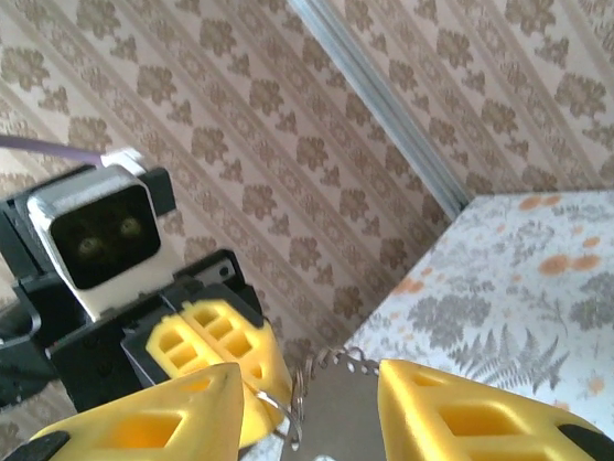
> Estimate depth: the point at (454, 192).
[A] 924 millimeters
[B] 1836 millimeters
A
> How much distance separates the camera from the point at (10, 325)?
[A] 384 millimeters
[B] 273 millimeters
B
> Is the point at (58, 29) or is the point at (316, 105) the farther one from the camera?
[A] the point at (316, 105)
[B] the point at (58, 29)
A
